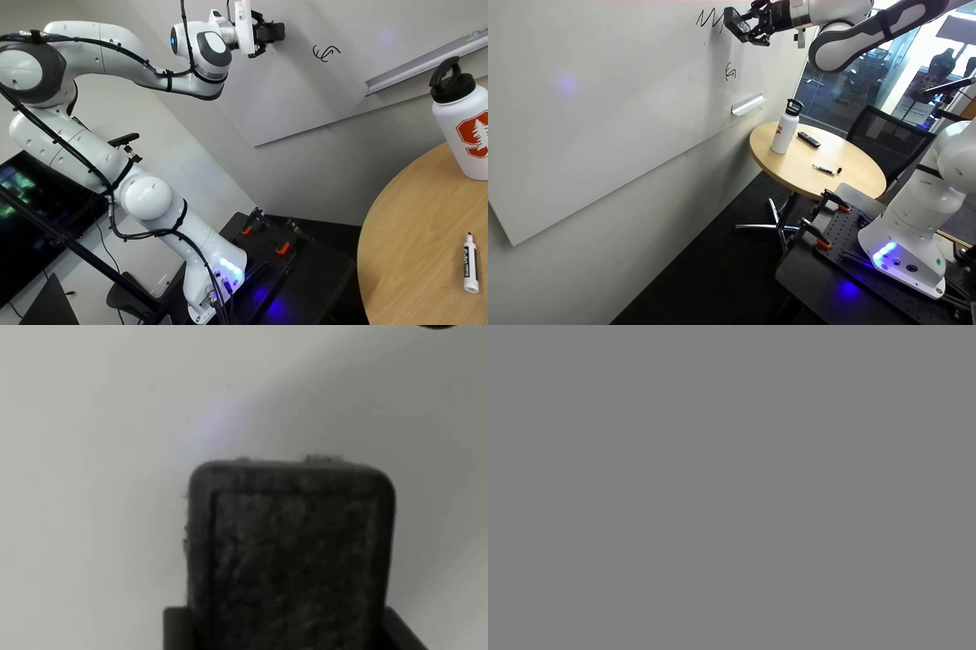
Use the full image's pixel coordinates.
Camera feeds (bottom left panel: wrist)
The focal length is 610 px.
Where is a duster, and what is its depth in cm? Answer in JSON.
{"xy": [292, 592], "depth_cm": 14.7}
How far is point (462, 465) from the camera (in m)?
0.252
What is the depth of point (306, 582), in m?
0.146
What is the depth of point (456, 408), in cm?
24.8
